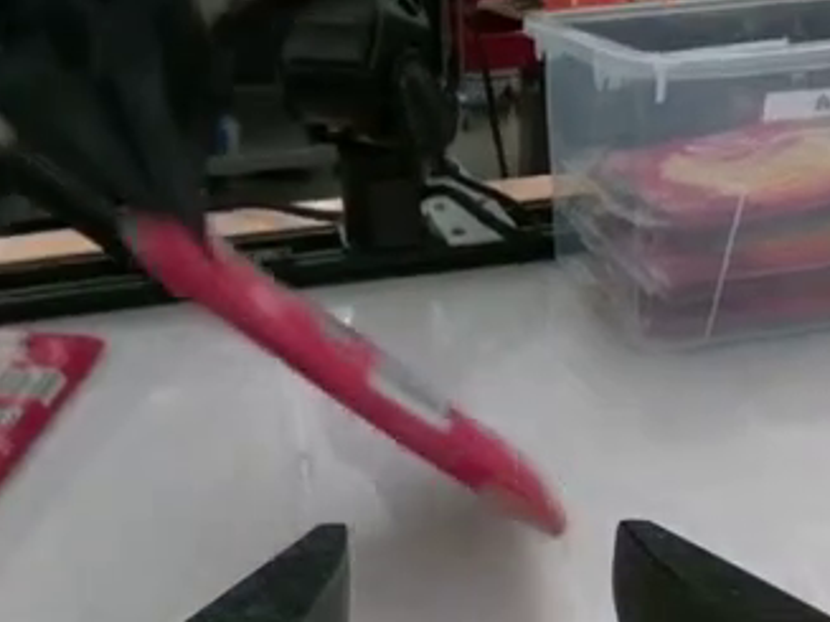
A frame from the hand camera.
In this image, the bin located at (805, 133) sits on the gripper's right.
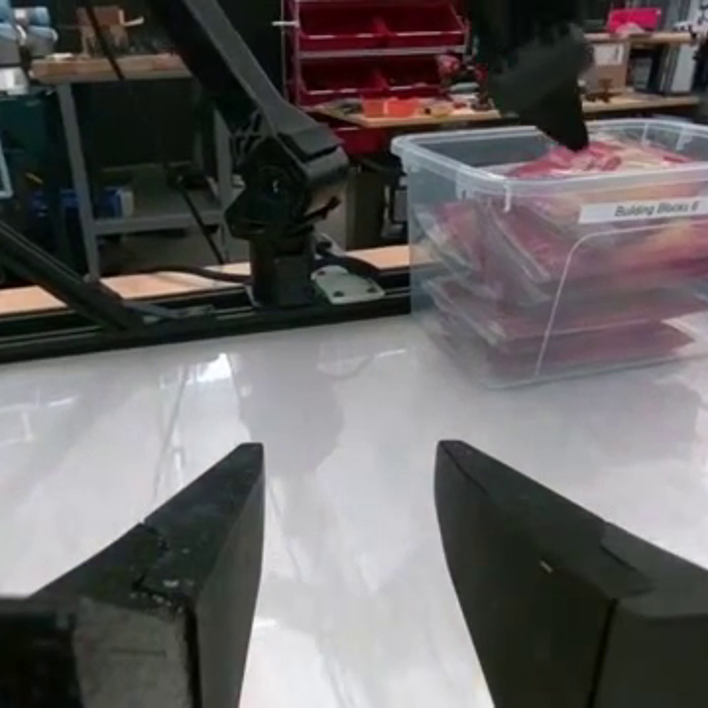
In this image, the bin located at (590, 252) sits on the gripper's right.
